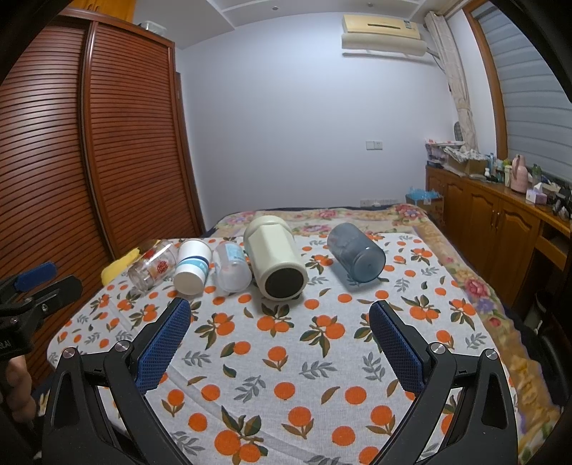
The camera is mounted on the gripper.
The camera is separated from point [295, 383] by 0.6 ft.
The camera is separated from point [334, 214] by 4.7 ft.
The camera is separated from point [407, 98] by 5.4 ft.
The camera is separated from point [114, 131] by 2.3 ft.
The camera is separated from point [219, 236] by 4.0 ft.
